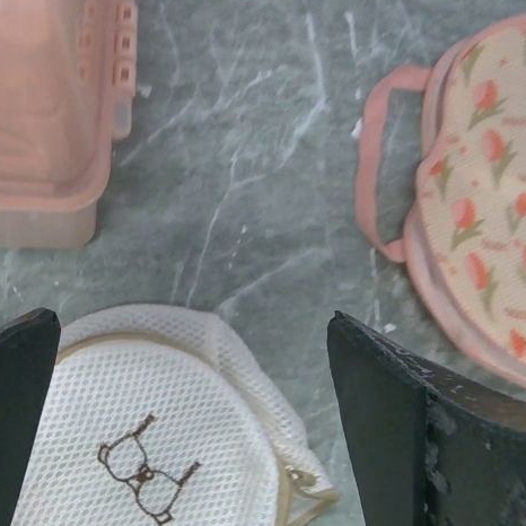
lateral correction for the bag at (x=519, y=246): 24 centimeters to the right
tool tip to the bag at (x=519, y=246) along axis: 16 centimeters
